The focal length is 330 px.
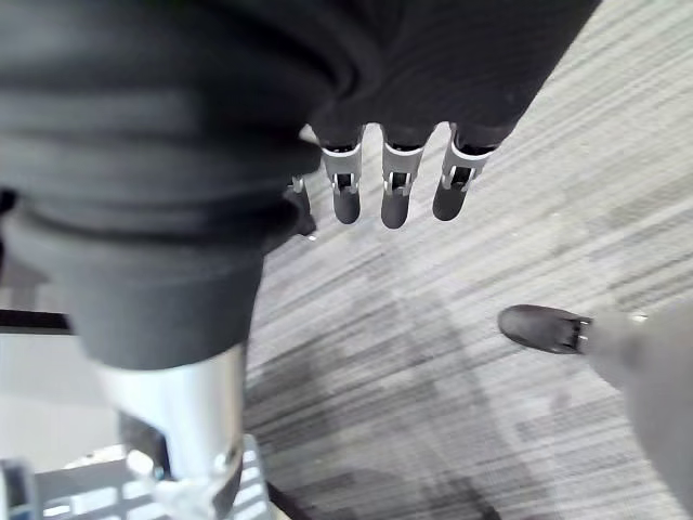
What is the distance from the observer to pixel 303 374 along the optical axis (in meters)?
0.702

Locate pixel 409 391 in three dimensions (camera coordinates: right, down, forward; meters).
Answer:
(0.135, 0.223, 0.612)

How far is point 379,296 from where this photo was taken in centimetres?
66.3

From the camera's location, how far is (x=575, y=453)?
504 millimetres

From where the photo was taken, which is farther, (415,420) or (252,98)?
(415,420)

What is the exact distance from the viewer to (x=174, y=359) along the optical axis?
7.6 centimetres

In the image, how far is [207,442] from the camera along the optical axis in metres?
0.102

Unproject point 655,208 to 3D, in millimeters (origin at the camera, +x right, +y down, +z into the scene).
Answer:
(513, -103, 521)

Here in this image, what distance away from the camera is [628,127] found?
0.547 meters

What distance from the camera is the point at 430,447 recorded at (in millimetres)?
582

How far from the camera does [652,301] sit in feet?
1.654

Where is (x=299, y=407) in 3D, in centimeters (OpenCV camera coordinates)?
(-8.1, 28.7, 69.3)

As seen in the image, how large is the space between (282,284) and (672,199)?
723mm

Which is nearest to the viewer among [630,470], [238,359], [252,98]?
[252,98]

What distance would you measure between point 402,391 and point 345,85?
626 millimetres

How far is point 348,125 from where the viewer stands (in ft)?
0.304

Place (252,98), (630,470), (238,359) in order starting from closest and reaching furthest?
1. (252,98)
2. (238,359)
3. (630,470)

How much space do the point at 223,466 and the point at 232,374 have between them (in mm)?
49

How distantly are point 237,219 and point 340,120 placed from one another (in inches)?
1.71

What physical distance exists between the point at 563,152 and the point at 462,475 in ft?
1.937

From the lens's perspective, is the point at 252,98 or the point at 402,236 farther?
the point at 402,236

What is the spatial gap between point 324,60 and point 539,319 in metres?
0.588
